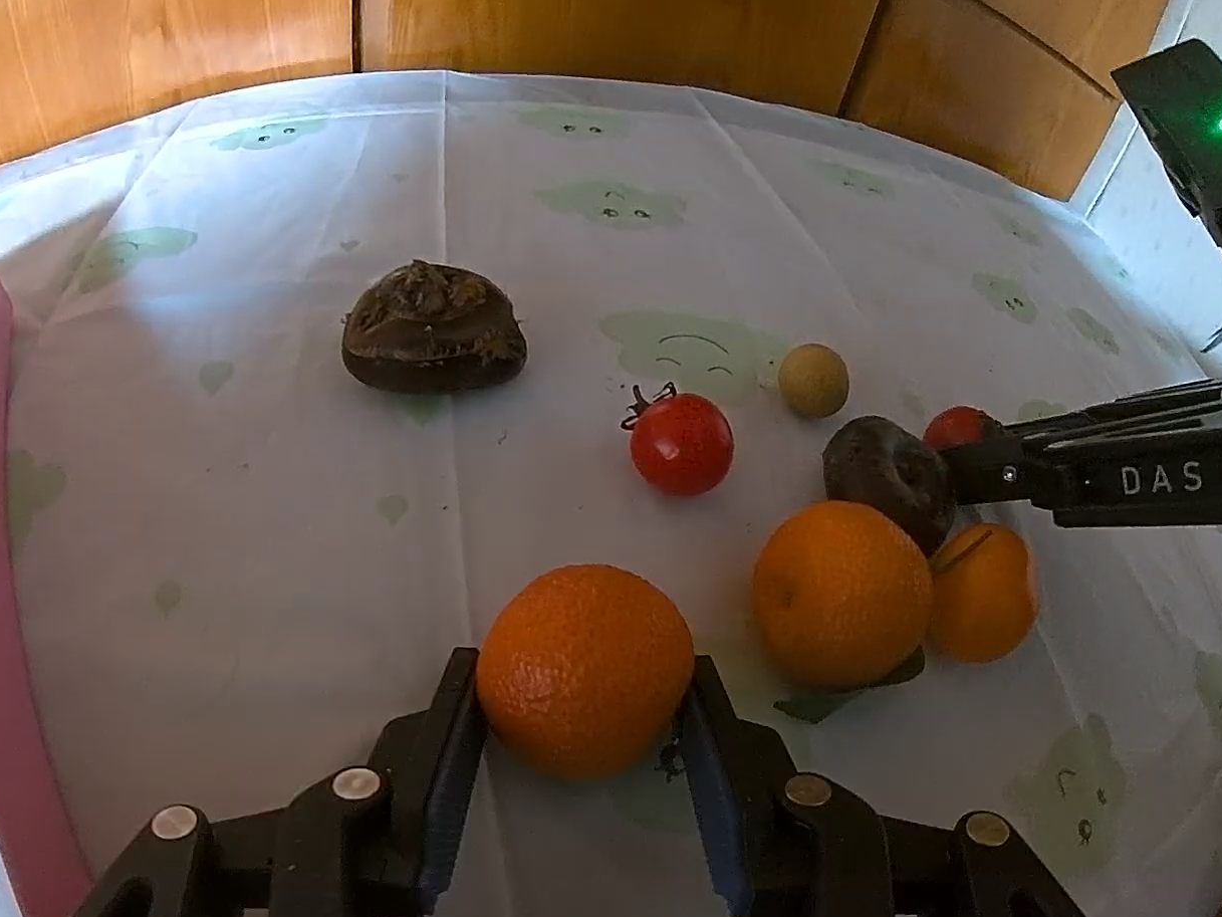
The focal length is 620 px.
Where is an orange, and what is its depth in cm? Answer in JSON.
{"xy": [585, 665], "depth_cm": 9.5}
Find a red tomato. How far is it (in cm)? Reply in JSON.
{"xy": [681, 447], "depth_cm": 14.7}
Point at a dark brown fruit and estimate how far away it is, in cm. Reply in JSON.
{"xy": [430, 329], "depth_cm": 15.1}
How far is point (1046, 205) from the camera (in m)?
0.442
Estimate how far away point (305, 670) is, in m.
0.117
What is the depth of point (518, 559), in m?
0.142
